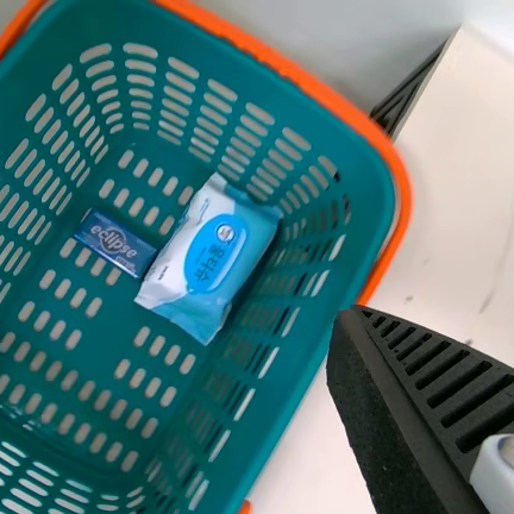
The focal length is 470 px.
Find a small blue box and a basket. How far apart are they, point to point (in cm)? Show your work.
Small blue box: at (100, 232), depth ~ 45.2 cm
Basket: at (116, 451), depth ~ 45.4 cm
Gap across the image ~ 21.5 cm
Depth gap = 45.4 - 45.2 = 0.2 cm
Straight-line distance = sqrt(gap across the image**2 + depth gap**2) = sqrt(21.5**2 + 0.2**2) = 21.5 cm
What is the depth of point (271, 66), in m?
0.31
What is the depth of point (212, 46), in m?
0.32
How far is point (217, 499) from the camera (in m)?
0.28
